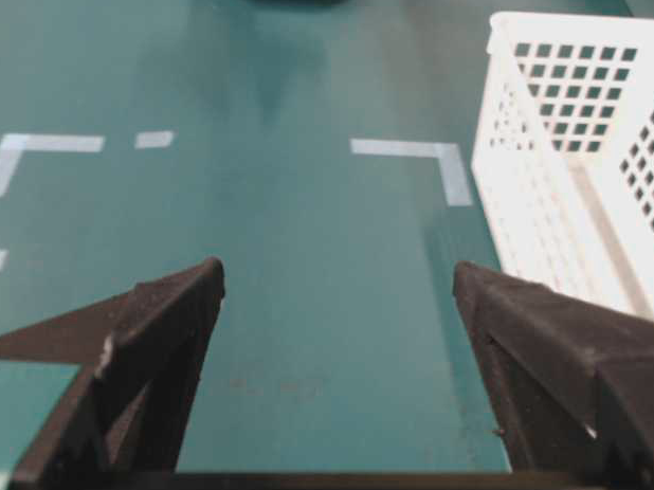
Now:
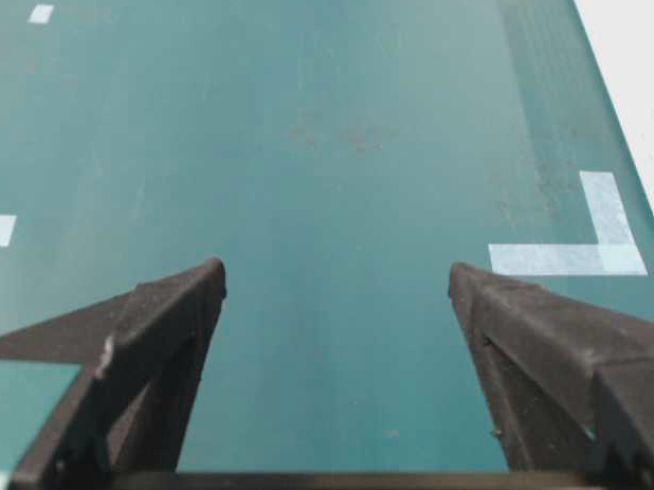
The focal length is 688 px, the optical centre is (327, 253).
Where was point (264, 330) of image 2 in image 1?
out of view
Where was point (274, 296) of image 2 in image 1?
out of view
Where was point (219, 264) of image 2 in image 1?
on the gripper
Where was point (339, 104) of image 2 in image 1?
[276, 351]
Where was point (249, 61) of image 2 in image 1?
hidden
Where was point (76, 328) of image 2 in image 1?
on the gripper
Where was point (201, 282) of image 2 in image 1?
on the gripper
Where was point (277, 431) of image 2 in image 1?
out of view
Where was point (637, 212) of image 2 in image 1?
hidden
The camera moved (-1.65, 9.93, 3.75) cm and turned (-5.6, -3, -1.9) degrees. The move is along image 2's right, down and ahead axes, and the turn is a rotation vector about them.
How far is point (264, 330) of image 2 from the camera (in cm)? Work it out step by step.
In image 1: out of view, so can't triangulate
Depth ≈ 29.0 cm
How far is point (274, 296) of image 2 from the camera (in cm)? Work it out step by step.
In image 1: out of view, so can't triangulate
Depth ≈ 30.1 cm
